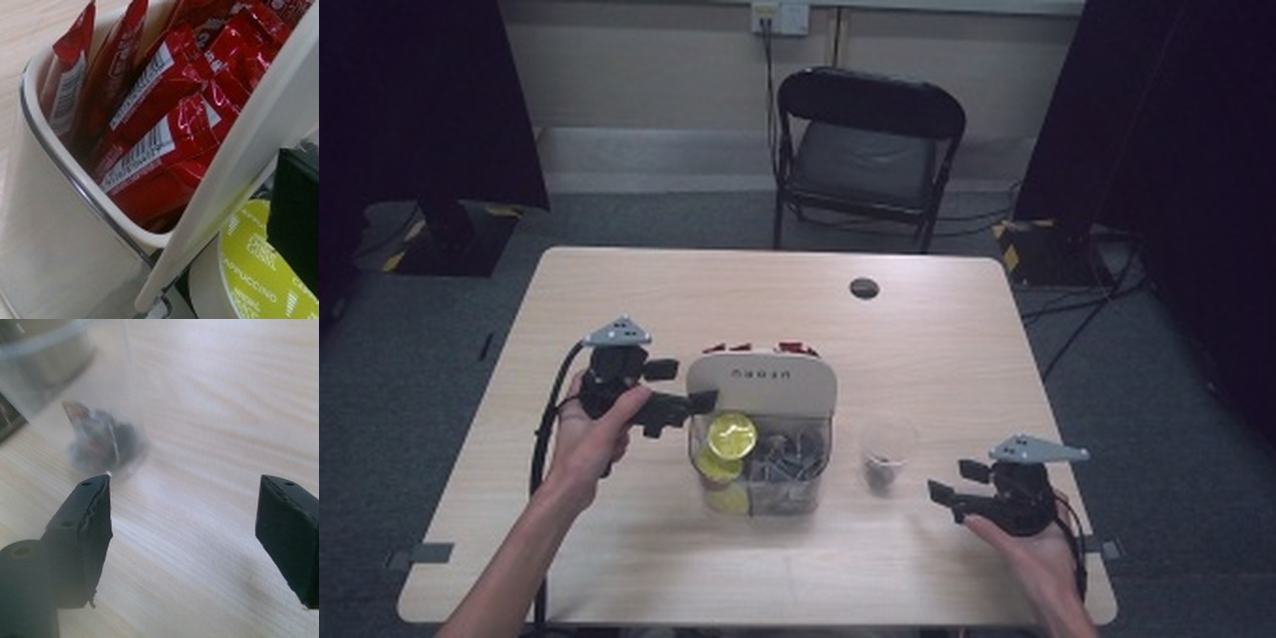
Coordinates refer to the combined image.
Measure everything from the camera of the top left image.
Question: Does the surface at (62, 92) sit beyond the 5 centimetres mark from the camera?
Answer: yes

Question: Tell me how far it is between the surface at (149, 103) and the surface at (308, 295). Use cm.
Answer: approximately 8.0 centimetres

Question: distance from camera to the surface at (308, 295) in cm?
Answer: approximately 14.3 centimetres

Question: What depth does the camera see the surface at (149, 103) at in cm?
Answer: approximately 13.3 centimetres

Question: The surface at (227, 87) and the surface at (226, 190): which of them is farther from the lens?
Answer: the surface at (227, 87)

